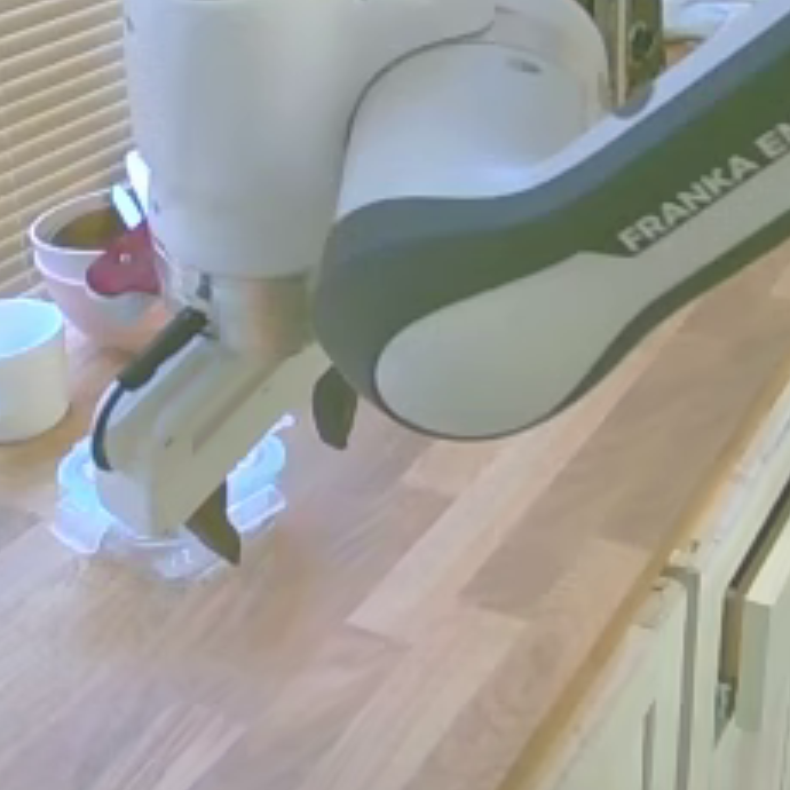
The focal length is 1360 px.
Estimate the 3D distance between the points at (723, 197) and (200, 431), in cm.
27.5
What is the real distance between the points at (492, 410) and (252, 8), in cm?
15.2
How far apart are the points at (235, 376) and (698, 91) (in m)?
0.267
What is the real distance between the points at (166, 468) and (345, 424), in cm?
17.9
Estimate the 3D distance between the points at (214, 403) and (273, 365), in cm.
3.8
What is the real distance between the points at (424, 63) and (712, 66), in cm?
12.3
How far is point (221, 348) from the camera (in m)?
0.568
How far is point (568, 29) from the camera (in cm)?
49.1
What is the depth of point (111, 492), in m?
0.587
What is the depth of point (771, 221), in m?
0.396
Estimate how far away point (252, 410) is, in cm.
60.8
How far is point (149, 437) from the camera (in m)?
0.548
